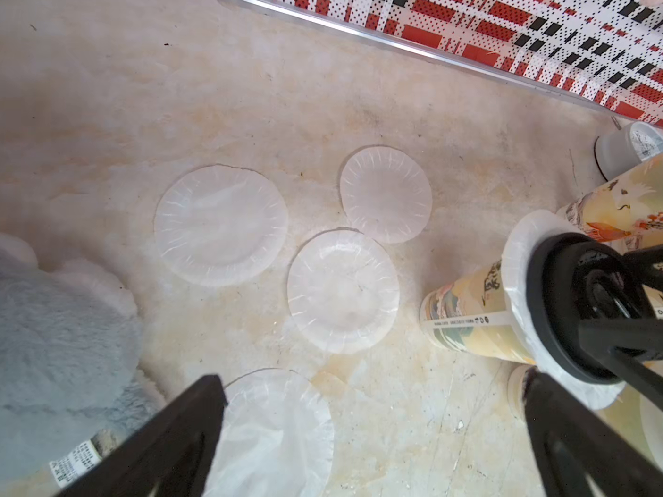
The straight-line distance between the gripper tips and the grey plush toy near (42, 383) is 20 cm.
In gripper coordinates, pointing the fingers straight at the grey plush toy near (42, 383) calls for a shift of 18 cm left and 7 cm down.
